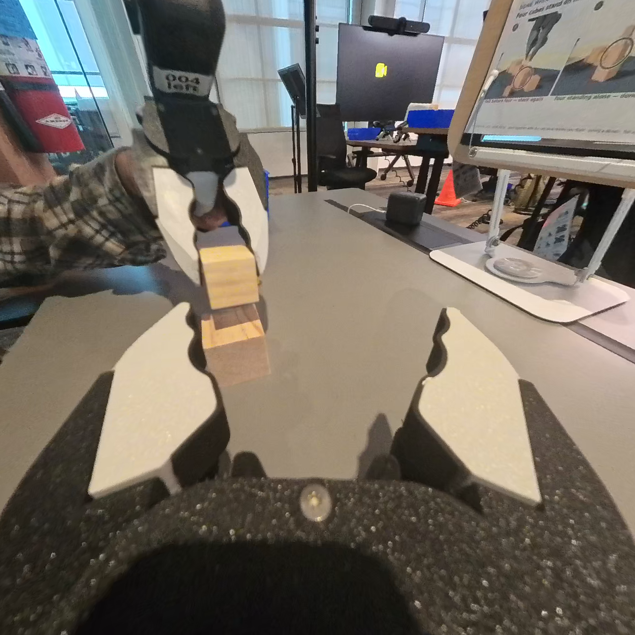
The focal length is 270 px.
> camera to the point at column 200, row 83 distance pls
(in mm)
It's about 202mm away.
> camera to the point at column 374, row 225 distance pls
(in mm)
It's about 612mm away.
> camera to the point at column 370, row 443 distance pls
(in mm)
It's about 202mm away.
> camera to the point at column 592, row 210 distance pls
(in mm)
It's about 836mm away.
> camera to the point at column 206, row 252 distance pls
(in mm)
It's about 212mm away.
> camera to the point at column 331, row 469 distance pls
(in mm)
It's about 187mm away.
